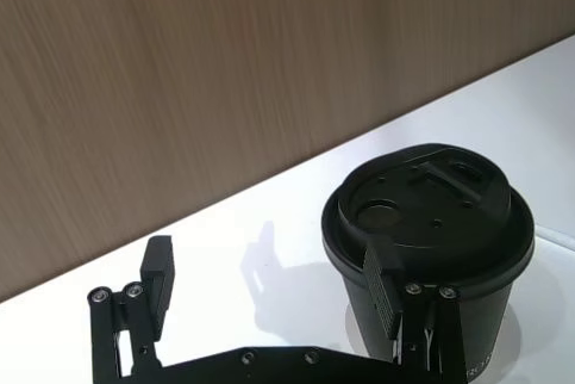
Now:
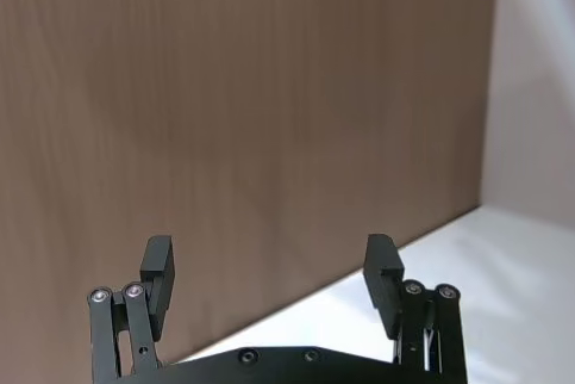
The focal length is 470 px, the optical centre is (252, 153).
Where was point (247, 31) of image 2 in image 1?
out of view
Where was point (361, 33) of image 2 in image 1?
out of view
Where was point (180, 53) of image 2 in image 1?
out of view
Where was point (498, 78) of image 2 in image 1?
out of view
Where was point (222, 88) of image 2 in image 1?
out of view
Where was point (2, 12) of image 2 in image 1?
out of view
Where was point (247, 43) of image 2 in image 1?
out of view
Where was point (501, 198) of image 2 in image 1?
out of view
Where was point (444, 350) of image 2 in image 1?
on the gripper
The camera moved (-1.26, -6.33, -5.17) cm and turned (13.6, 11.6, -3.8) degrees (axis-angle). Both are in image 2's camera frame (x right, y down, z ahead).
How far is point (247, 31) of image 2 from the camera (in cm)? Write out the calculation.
In image 1: out of view, so can't triangulate
Estimated depth ≈ 37.4 cm
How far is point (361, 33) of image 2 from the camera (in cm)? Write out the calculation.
In image 1: out of view, so can't triangulate
Estimated depth ≈ 45.8 cm
